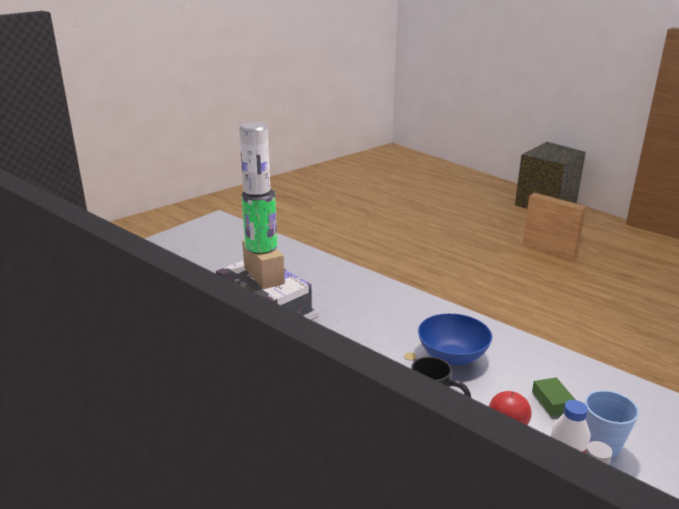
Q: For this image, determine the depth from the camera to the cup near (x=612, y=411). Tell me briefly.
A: 105.9cm, roughly.
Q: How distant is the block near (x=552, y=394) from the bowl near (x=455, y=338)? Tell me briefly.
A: 23.3cm or so.
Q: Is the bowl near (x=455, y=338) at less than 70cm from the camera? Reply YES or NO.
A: NO
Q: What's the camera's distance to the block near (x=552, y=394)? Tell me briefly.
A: Depth: 113.0cm.
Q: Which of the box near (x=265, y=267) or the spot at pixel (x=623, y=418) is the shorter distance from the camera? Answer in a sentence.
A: I'd say the spot at pixel (x=623, y=418).
